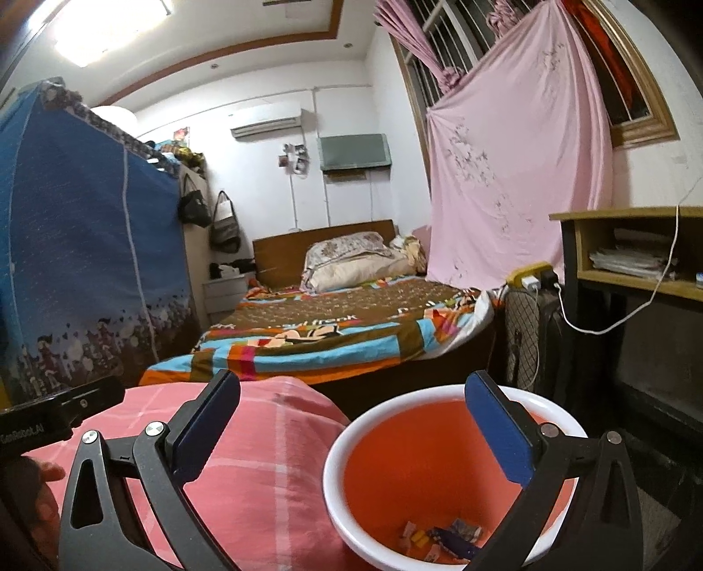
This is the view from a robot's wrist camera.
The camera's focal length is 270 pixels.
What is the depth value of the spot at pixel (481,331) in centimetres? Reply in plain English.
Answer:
The depth of the spot at pixel (481,331) is 73 centimeters.
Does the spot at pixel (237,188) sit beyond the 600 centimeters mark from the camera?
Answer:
no
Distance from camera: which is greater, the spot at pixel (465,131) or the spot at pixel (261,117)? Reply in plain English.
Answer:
For the spot at pixel (465,131) versus the spot at pixel (261,117), the deeper object is the spot at pixel (261,117).
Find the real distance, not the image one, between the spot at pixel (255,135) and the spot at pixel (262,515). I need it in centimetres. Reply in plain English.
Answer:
The distance from the spot at pixel (255,135) to the spot at pixel (262,515) is 310 centimeters.
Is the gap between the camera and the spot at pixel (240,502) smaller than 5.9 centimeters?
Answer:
no
